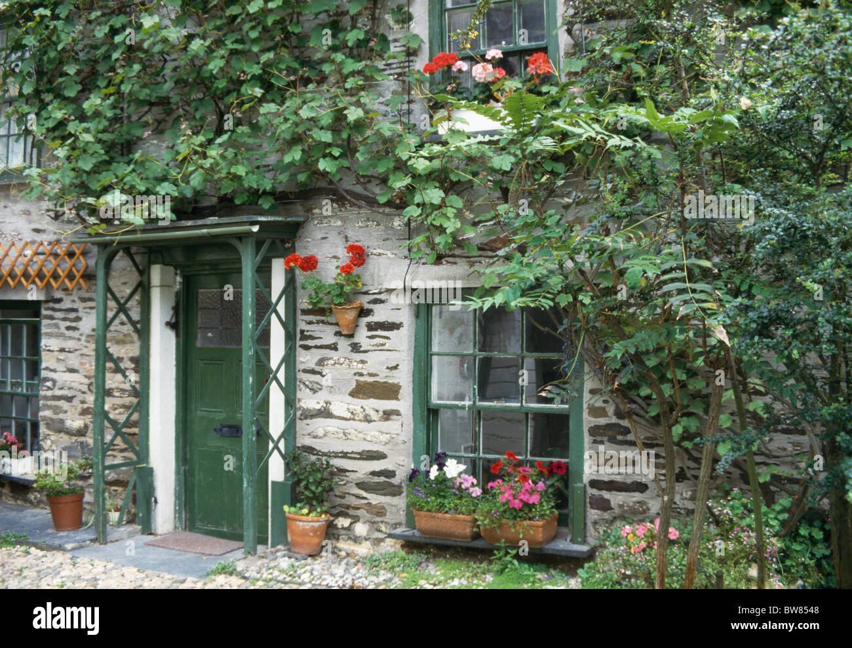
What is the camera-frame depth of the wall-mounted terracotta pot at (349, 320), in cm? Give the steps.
Opposite edges: (348, 304), (348, 335)
True span across the view ≈ 24.0 cm
Apparent span = 335 - 304 = 31 px
Focal length ≈ 730 px
Depth = focal length * true span / apparent span = 730 * 24.0 / 31 = 565.2 cm
